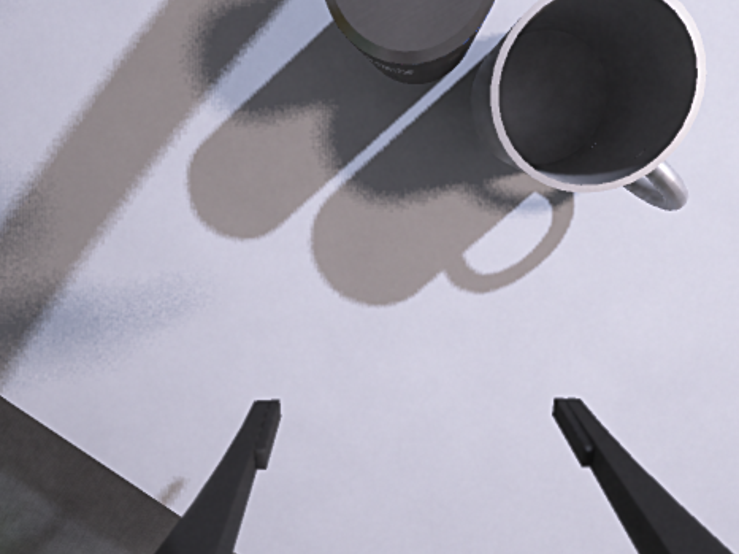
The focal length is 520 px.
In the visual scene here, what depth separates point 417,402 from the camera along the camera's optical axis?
0.367 metres

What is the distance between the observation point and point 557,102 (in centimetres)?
29.7

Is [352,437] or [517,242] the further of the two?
[352,437]

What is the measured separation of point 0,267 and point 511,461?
0.391 m

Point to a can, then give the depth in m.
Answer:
[411,15], 0.186 m

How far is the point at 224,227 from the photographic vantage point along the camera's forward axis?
0.346 meters

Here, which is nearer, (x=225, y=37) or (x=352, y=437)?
(x=225, y=37)

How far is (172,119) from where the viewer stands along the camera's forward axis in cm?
32.9

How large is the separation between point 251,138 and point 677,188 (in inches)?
9.34

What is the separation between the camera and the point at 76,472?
1.337 meters

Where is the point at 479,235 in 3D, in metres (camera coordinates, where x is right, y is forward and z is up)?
(0.070, 0.328, 0.026)

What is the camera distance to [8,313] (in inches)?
15.09

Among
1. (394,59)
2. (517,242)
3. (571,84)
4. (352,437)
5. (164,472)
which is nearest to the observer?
(394,59)

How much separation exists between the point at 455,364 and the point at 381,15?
0.235 meters

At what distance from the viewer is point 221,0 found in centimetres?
30.5

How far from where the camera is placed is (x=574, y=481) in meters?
0.372

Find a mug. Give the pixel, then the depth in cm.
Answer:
[595,89], 29.3 cm

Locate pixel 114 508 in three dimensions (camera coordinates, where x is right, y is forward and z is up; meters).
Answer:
(-0.660, 1.358, -0.601)

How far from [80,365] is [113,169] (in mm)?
153
